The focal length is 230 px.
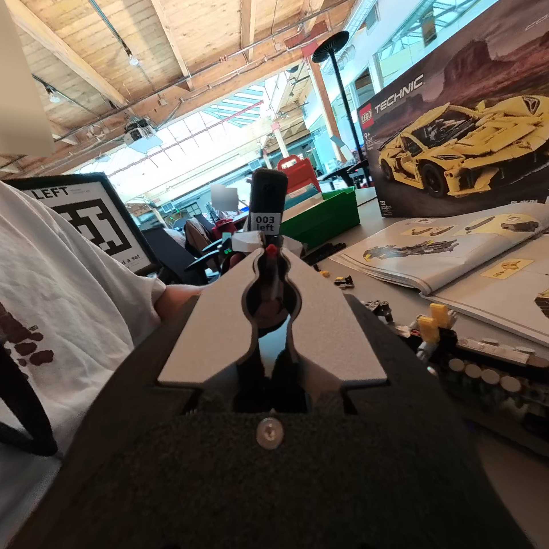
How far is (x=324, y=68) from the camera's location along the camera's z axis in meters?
4.863

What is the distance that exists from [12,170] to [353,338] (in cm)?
647.8

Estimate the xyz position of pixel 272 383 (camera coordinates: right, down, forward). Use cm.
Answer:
(-0.2, 11.1, 23.4)

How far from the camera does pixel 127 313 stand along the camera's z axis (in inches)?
14.73

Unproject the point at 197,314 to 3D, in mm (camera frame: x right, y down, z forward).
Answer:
(-29, 15, 86)

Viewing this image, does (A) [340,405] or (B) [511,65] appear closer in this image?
(A) [340,405]

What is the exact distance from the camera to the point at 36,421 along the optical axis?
0.613 ft

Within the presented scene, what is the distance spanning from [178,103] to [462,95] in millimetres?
5554

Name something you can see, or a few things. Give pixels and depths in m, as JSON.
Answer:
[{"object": "open instruction booklet", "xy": [445, 267], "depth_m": 0.276}, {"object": "green bin", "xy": [324, 217], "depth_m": 0.609}]

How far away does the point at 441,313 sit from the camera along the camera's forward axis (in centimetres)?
15.8

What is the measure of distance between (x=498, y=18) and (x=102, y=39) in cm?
459.7

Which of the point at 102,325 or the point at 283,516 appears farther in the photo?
the point at 102,325

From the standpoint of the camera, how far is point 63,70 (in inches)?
122.90

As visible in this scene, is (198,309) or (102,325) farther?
(102,325)

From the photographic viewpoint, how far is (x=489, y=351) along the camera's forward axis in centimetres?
13.8

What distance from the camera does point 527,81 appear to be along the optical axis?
27.0 centimetres

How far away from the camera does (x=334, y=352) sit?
0.235ft

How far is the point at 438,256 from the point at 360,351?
311 mm
